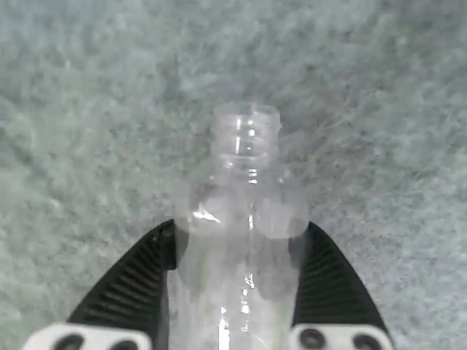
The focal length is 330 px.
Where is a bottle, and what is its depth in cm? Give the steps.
Pixel: (242, 211)
Edges: (176, 226), (306, 226)
Apparent size = 306 − 176 = 130 px
Physical size ≈ 4.7 cm
Depth = focal length × physical size ÷ apparent size = 330 × 4.7 ÷ 130 = 11.9 cm
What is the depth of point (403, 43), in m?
0.104
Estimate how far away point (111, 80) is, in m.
0.110
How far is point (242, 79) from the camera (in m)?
0.109
